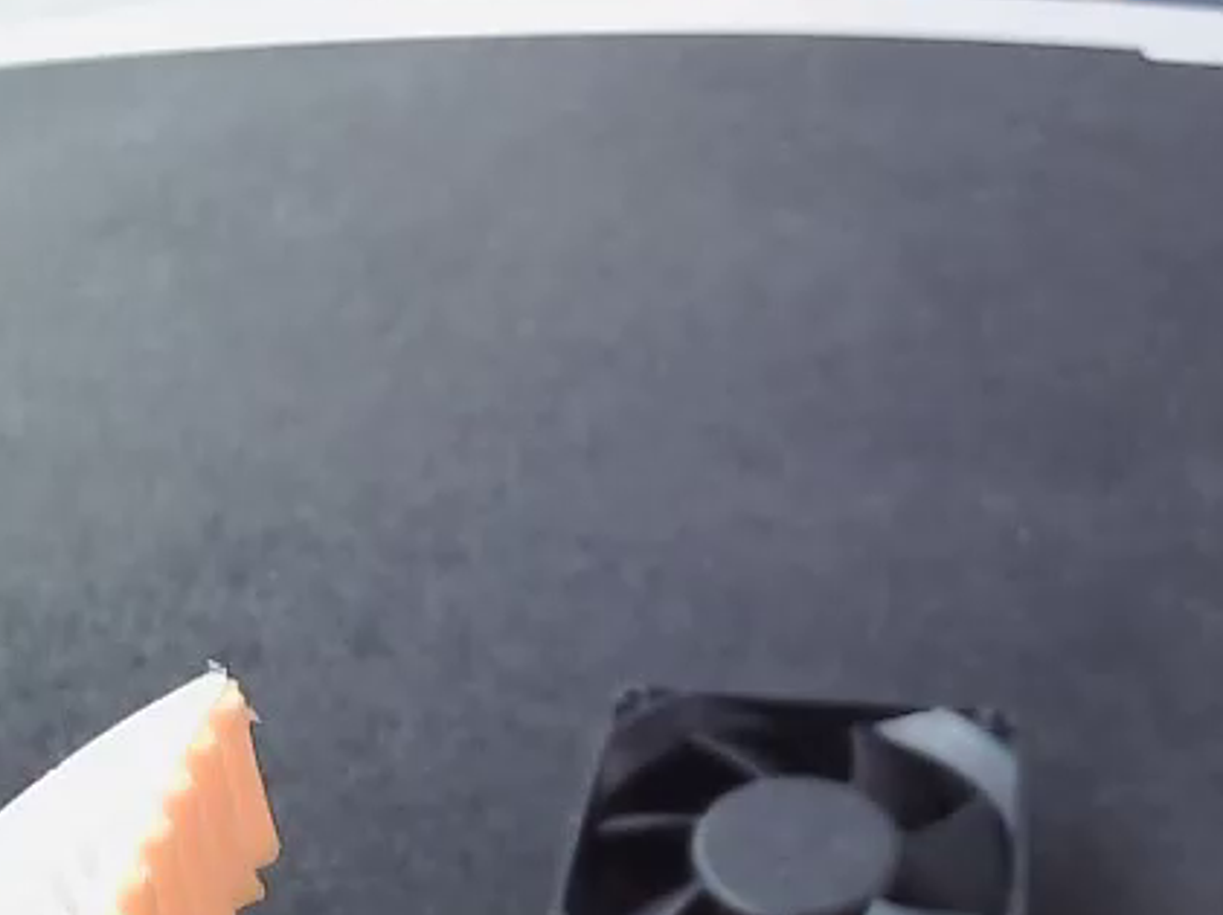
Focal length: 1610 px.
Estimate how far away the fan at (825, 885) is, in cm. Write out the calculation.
Actual span ≈ 9.2 cm
Endpoints: (564, 879), (1020, 890)
Span in the image = √((1020 - 564)² + (890 - 879)²) = 456 px
Distance from the camera = focal length · actual span / span in the image = 1610 · 9.2 / 456 = 32.5 cm
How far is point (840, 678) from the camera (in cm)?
42.1
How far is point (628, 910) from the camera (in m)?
0.312
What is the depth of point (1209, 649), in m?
0.433
